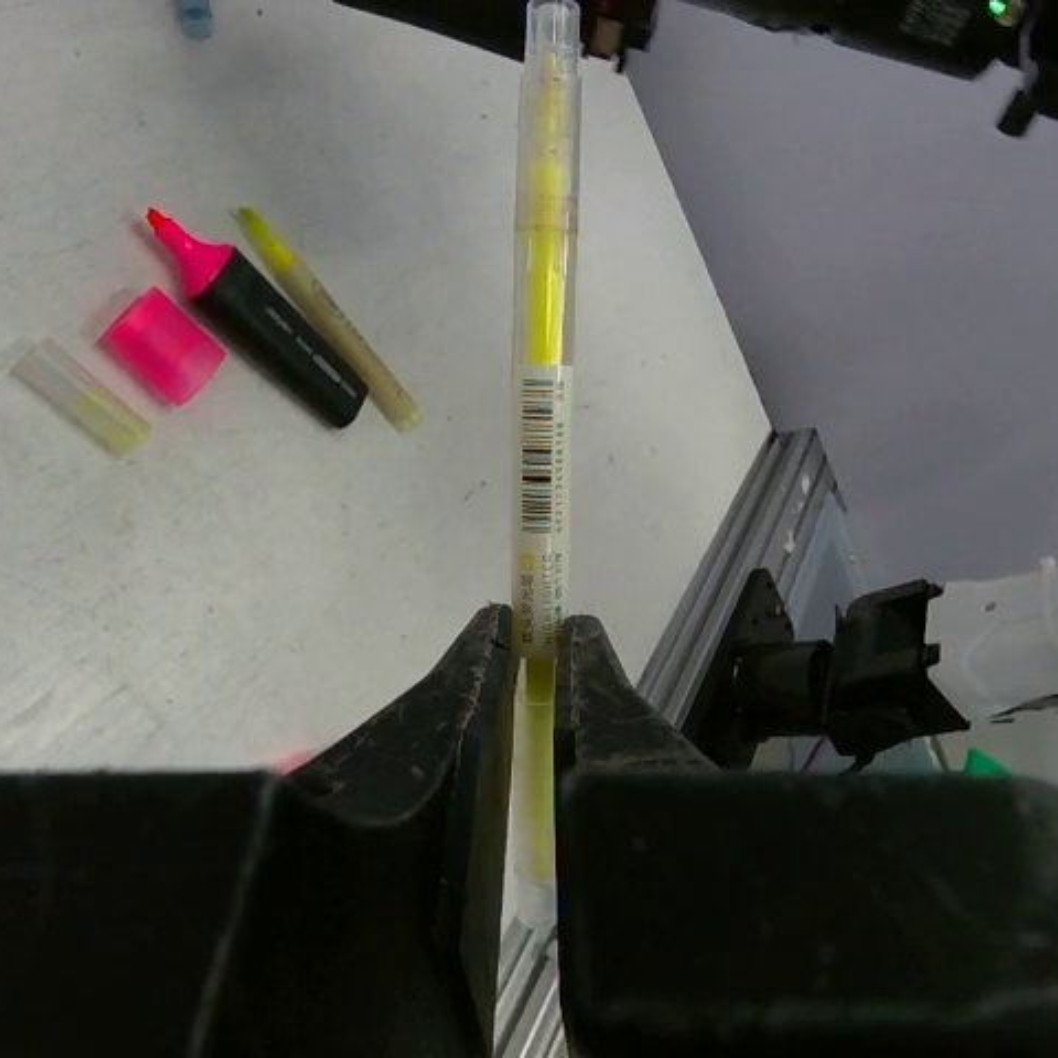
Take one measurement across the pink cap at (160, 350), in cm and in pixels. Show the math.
Actual size ~ 2.6 cm
Edge pixels: (136, 375), (192, 319)
Apparent size = sqrt((192 - 136)**2 + (375 - 319)**2) = 79 px
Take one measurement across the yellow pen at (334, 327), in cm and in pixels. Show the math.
Actual size ~ 10.6 cm
Edge pixels: (240, 208), (412, 426)
Apparent size = sqrt((412 - 240)**2 + (426 - 208)**2) = 278 px
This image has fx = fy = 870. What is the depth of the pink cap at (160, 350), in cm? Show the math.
Distance from the camera = focal length * actual size / apparent size = 870 * 2.6 / 79 = 28.6 cm
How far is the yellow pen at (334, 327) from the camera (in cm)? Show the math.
Distance from the camera = focal length * actual size / apparent size = 870 * 10.6 / 278 = 33.2 cm
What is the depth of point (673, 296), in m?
0.603
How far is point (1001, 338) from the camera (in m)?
0.665
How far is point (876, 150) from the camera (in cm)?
62.1
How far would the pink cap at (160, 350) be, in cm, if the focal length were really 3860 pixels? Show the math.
Distance from the camera = focal length * actual size / apparent size = 3860 * 2.6 / 79 = 127.0 cm
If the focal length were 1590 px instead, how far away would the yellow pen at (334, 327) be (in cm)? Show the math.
Distance from the camera = focal length * actual size / apparent size = 1590 * 10.6 / 278 = 60.6 cm
